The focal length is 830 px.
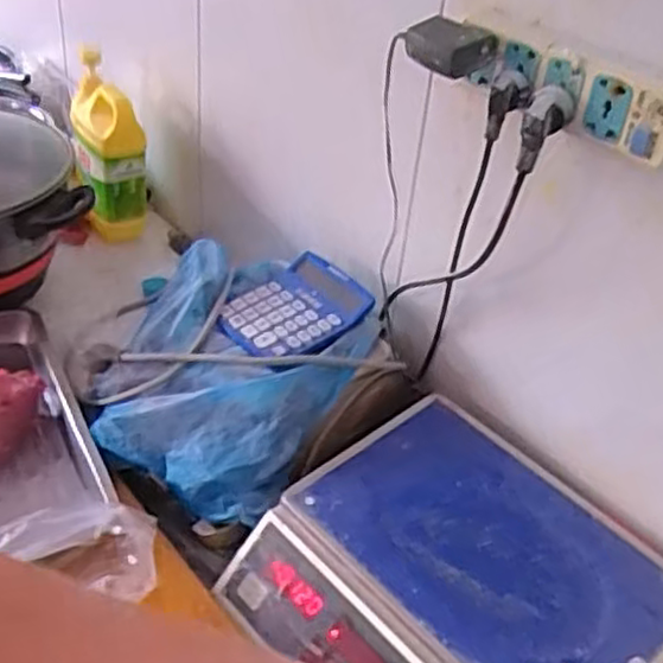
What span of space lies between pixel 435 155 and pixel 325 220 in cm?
62.7

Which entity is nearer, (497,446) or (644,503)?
(644,503)

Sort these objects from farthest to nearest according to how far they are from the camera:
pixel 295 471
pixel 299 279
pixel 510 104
pixel 299 279
pixel 295 471
pixel 510 104

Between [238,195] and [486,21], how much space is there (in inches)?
27.58

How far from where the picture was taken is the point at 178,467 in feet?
2.74

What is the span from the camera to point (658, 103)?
1.953 ft

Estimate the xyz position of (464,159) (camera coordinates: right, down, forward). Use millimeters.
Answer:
(139, -180, 848)

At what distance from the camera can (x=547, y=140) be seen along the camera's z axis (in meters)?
0.68

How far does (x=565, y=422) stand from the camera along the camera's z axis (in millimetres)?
860

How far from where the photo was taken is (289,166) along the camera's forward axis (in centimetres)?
142.4

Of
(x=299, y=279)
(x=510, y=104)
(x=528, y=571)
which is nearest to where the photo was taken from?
(x=510, y=104)

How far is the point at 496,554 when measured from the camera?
29.83 inches

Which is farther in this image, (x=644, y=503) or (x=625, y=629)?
(x=644, y=503)

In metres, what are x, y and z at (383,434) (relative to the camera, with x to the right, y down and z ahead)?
(0.054, 0.105, 0.867)

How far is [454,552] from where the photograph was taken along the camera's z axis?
2.494 ft

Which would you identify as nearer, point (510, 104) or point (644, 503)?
point (510, 104)

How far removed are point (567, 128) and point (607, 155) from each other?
0.04m

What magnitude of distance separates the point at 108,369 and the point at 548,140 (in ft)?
1.75

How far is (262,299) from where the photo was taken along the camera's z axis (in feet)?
3.03

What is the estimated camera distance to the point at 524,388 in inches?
34.82

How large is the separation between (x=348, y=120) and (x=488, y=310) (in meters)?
0.60

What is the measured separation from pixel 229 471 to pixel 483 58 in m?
0.45

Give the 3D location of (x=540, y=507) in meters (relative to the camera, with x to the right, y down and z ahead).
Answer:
(0.200, 0.166, 0.810)
